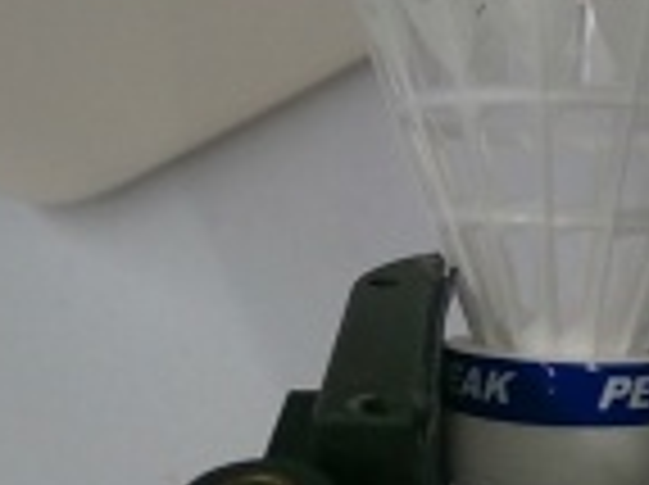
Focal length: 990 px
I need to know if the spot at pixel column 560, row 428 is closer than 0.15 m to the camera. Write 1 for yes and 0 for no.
1
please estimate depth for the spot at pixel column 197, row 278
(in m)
0.23 m
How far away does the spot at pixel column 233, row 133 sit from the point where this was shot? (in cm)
24 cm
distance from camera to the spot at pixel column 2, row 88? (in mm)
192 mm
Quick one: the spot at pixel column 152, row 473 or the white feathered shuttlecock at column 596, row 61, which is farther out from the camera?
the spot at pixel column 152, row 473
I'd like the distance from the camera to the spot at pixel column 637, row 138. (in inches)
3 in
